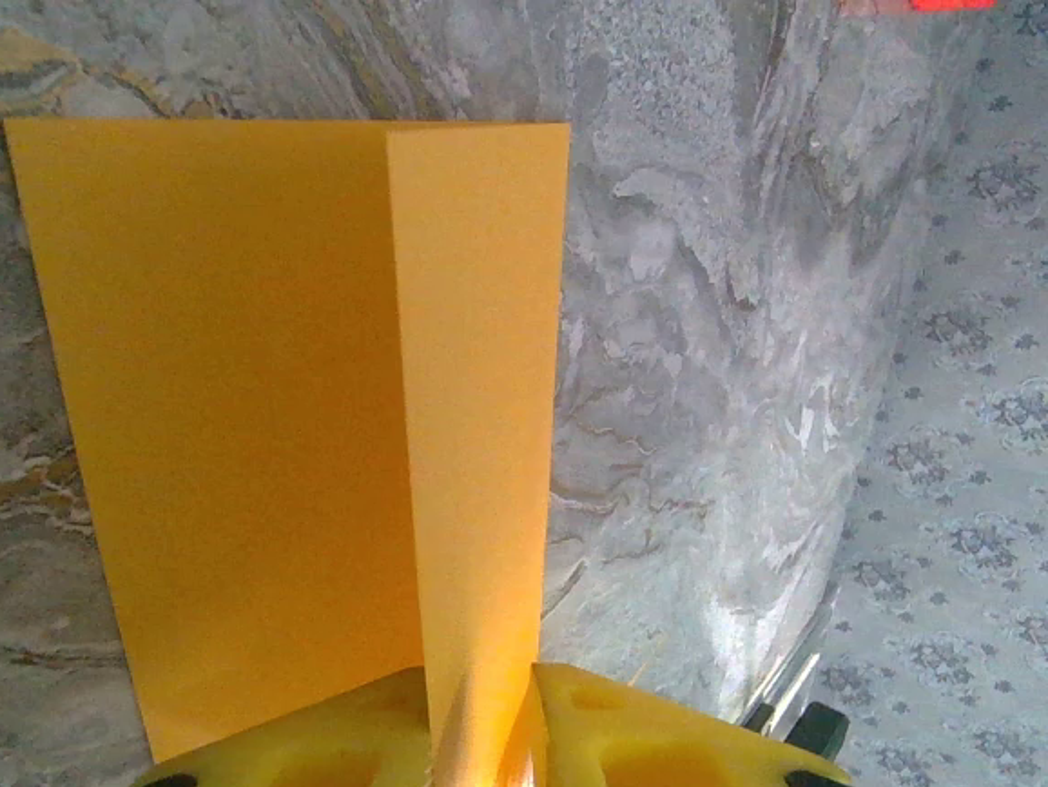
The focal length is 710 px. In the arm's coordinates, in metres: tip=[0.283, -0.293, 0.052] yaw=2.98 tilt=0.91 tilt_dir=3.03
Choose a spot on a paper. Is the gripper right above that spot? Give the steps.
Paper: at (300, 312)
Where the gripper would land: (297, 596)
Offset right in the picture ≈ -0.015 m
Offset up in the picture ≈ 0.052 m
Picture right, in the arm's axes = (cos(yaw), sin(yaw)) = (cos(2.98), sin(2.98)) = (-0.987, 0.161)
Picture up, in the arm's axes = (-sin(yaw), cos(yaw)) = (-0.161, -0.987)
Move = offset right × picture right + offset up × picture up = -0.015 × (-0.987, 0.161) + 0.052 × (-0.161, -0.987) = (0.006, -0.054) m
Goal = tip + move = (0.283, -0.293) + (0.006, -0.054) = (0.289, -0.347) m
Length of the move = √(0.006² + (-0.054)²) = 0.054 m
Lined up (within 0.02 m)? 0.054 ≥ 0.02, so no
